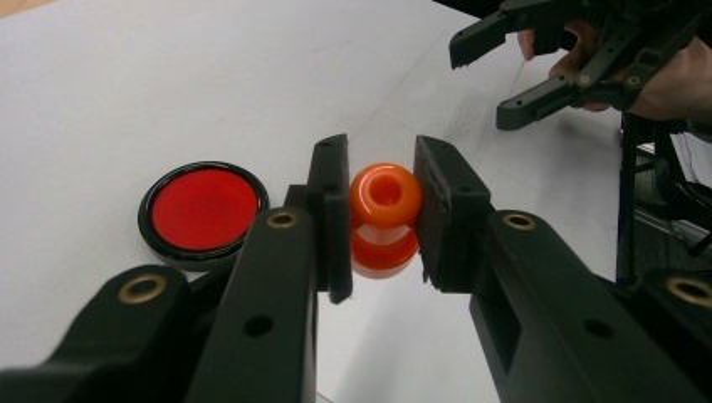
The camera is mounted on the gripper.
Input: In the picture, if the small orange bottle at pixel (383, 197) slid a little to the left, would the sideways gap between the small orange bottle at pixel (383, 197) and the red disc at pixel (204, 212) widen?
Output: no
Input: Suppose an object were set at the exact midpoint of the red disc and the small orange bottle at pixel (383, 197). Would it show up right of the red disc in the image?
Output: yes
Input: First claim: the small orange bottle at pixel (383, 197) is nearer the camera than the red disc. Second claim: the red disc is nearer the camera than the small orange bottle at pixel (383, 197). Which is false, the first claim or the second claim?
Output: the second claim
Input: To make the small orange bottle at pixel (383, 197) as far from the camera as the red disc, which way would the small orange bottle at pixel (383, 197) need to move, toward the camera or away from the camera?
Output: away from the camera
